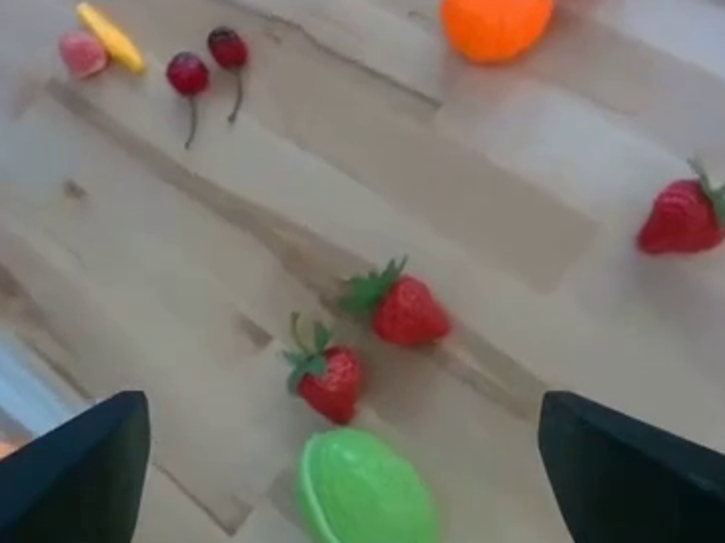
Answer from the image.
Along the tool axis, the lime-green oval fruit @ (369, 509) sits beyond the tool tip by 0.115 m.
To be level with the red fruit @ (693, 217), the gripper must still advance 0.163 m.
Measured left/right from the fingertips, the red fruit @ (693, 217) sits 0.148 m to the right.
To center the lime-green oval fruit @ (369, 509) on the tool axis, the gripper moves 0.016 m to the right and 0.108 m down.
The fingertips will meet the orange @ (497, 1) after a gripper-frame move of 0.079 m to the right, 0.083 m up and 0.233 m forward.
